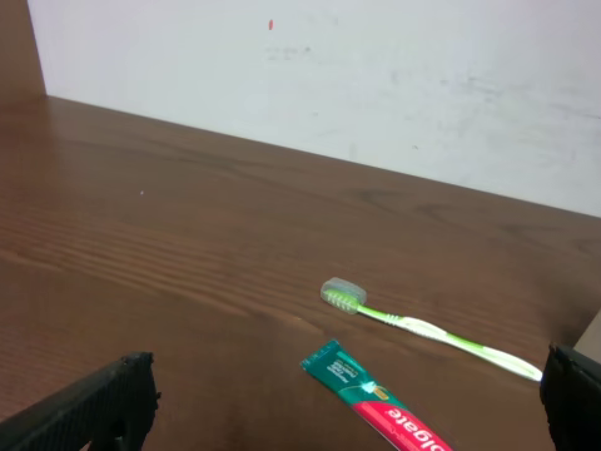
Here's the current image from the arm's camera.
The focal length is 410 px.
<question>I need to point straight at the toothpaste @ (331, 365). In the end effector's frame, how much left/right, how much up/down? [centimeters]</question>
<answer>Left 0.6 cm, down 14.5 cm.</answer>
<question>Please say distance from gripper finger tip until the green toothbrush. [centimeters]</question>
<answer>26.1 cm.</answer>
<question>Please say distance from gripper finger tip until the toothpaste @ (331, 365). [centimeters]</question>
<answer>20.6 cm.</answer>
